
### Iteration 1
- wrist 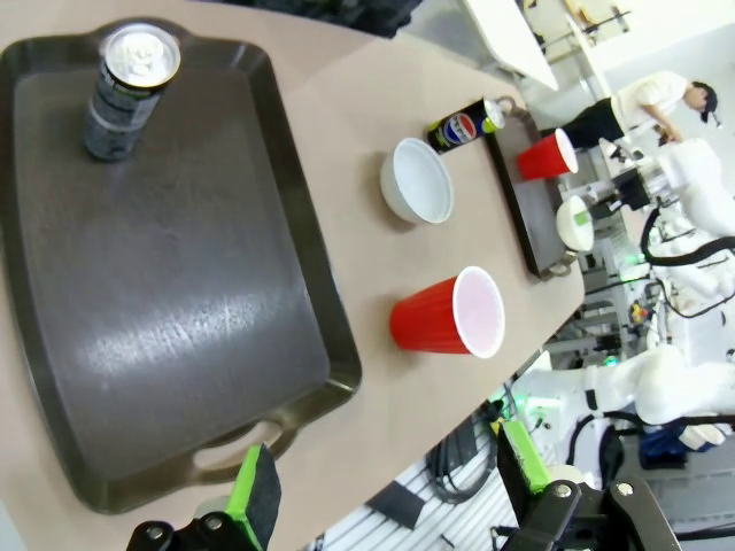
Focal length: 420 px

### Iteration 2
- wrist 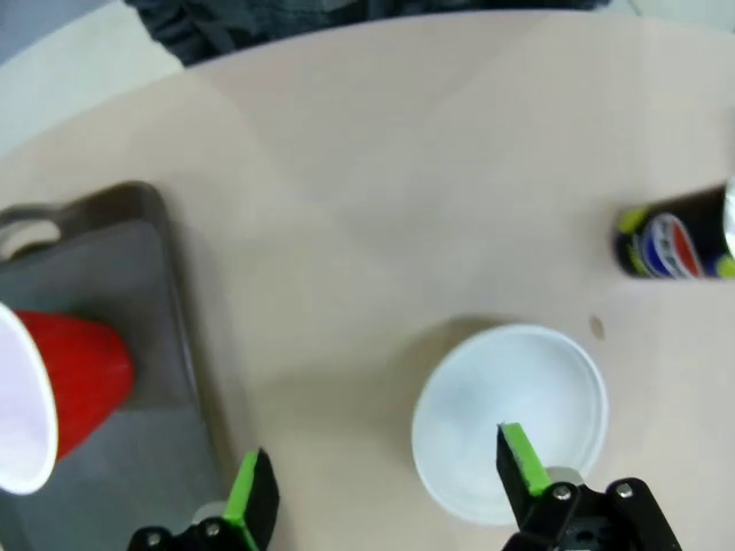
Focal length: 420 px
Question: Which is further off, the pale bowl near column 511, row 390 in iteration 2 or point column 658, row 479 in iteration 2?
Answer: point column 658, row 479 in iteration 2

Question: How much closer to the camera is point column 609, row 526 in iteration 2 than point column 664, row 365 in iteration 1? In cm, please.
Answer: 65.2 centimetres

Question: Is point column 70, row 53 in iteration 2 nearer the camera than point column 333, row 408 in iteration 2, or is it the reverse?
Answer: point column 333, row 408 in iteration 2

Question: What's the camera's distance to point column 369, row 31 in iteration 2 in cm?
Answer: 24.0 centimetres

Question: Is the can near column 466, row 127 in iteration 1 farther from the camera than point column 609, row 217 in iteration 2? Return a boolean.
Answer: true

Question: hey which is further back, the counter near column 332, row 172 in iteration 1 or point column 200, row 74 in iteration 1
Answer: the counter near column 332, row 172 in iteration 1

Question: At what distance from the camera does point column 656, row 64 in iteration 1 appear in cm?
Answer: 212.2 centimetres

